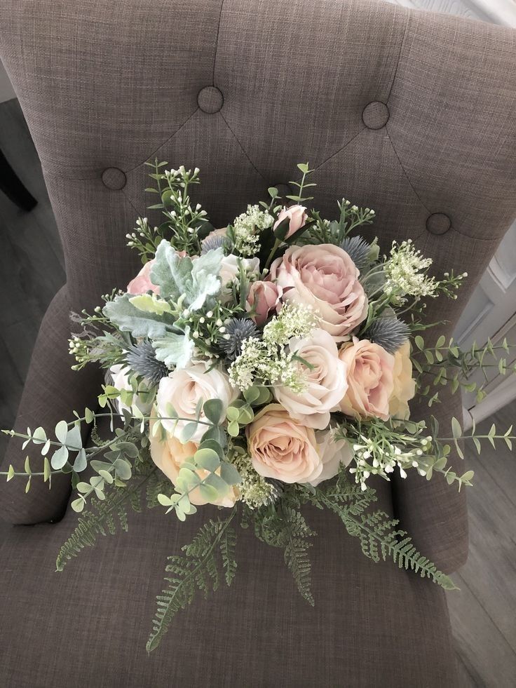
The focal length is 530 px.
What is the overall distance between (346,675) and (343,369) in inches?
20.6

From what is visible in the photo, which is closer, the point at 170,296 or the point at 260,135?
the point at 170,296

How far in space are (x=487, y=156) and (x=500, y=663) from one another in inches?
42.9

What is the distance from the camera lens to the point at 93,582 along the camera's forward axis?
755 millimetres

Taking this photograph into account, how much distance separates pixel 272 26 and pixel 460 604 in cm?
119

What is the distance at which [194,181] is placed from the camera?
0.57 m

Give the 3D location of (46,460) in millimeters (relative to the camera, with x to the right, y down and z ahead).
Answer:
(-192, 106, 479)

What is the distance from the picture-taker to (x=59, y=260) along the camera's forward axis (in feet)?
4.69

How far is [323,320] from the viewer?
0.47 m

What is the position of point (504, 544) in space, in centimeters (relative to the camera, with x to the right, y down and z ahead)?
(57, 47, 123)

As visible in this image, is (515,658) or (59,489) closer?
(59,489)

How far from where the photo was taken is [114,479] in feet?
1.66

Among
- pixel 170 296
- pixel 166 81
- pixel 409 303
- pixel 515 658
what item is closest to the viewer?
pixel 170 296

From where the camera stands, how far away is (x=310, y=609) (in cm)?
76

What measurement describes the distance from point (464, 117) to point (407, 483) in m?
0.53

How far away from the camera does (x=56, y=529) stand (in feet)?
2.64

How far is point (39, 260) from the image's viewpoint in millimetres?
1429

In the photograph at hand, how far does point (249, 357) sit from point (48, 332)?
1.66 feet

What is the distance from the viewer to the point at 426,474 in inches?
19.9

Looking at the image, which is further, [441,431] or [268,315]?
[441,431]

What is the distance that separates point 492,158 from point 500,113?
0.05 metres

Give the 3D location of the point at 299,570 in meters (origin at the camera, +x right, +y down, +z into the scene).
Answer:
(0.04, 0.24, 0.57)

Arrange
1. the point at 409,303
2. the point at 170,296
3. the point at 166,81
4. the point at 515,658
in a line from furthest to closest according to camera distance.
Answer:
the point at 515,658, the point at 409,303, the point at 166,81, the point at 170,296
